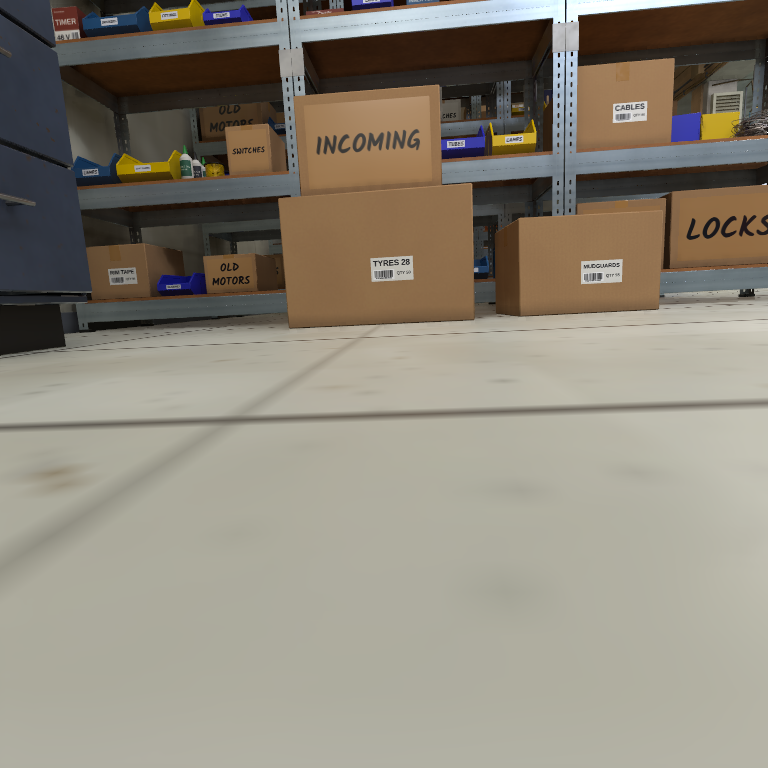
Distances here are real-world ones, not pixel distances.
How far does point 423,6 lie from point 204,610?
1991 mm

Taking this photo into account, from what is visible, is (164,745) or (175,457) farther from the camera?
(175,457)

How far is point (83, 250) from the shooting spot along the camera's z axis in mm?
1013

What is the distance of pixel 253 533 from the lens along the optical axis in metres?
0.138

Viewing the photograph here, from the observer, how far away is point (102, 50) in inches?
67.39

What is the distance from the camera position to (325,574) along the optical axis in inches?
4.54

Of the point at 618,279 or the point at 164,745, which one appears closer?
the point at 164,745

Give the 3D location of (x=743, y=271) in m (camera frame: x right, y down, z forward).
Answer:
(1.224, -0.383, 1.676)

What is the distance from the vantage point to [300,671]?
0.280ft

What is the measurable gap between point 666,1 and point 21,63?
1.801m

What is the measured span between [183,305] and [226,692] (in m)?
1.937

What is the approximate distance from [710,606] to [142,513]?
15.3 centimetres

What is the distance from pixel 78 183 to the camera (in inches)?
71.95

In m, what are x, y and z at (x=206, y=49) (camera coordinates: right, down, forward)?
(-0.608, -1.145, 1.686)

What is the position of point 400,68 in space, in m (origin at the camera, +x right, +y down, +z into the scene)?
(0.068, -1.304, 2.035)

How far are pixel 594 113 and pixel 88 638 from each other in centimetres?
199.3

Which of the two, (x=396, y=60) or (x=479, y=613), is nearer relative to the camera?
(x=479, y=613)

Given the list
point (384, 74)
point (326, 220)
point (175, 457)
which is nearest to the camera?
point (175, 457)

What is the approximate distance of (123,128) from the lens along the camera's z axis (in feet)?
7.205

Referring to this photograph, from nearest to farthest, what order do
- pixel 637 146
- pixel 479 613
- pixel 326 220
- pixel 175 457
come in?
pixel 479 613 < pixel 175 457 < pixel 326 220 < pixel 637 146

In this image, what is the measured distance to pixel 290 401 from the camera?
325 mm

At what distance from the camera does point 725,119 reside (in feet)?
5.862

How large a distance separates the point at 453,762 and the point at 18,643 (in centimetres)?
8.6
